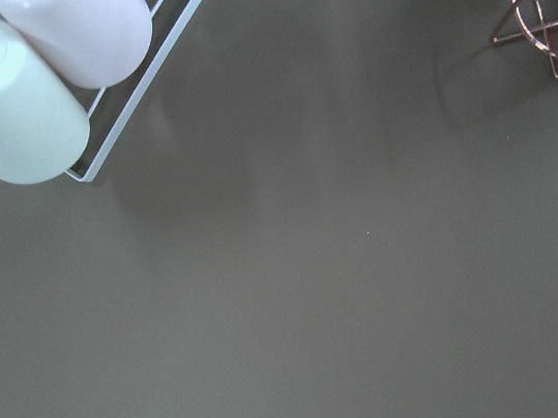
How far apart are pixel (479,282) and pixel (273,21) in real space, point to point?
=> 26.8 cm.
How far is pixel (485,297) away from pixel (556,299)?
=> 5.4 cm.
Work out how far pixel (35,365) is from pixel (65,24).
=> 29.7 cm.
